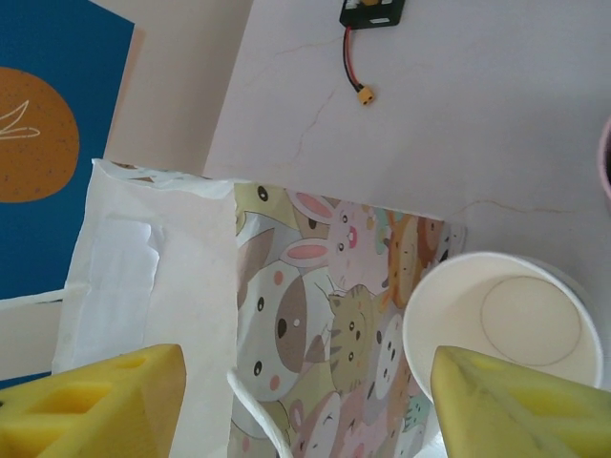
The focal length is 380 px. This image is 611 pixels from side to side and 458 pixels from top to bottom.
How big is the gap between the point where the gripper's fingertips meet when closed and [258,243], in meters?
0.044

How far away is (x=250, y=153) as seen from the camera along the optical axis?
0.519 meters

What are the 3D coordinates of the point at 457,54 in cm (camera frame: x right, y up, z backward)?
(14.3, 16.2, -34.6)

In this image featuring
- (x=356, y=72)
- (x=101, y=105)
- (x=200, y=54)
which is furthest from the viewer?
(x=200, y=54)

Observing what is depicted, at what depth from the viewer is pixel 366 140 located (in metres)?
0.402

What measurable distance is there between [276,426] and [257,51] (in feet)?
1.696

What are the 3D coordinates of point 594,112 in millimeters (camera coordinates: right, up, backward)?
(217, 87, -277)

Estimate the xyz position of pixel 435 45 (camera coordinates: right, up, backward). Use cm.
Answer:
(12.8, 17.8, -36.1)

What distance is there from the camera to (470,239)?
1.071 feet

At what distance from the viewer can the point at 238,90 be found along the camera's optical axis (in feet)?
1.801

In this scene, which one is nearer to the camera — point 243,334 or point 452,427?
point 452,427

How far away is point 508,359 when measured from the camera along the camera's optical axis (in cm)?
26.5

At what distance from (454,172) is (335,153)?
0.453 feet

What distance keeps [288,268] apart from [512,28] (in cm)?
31.8

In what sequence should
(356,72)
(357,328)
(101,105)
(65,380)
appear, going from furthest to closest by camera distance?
(101,105), (356,72), (357,328), (65,380)

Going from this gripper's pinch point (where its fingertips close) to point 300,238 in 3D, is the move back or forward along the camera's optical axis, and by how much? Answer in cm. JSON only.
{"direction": "forward", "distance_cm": 4.9}

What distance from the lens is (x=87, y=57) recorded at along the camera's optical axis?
1.544ft

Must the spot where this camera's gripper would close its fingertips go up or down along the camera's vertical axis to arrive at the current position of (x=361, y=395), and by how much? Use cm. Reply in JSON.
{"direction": "down", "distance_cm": 5.6}

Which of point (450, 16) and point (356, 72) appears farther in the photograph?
point (356, 72)

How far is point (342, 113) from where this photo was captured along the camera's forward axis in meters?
0.426

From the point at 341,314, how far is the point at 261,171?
0.358 m

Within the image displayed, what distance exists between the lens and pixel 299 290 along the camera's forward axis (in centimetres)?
14.5

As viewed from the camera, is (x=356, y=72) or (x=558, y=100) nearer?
(x=558, y=100)

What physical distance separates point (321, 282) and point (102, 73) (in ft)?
1.591

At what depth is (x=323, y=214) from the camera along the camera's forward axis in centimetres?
15.6

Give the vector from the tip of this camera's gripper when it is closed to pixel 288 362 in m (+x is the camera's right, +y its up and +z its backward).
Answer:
(-0.007, -0.017, -0.048)

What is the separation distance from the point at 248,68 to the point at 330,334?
1.547 ft
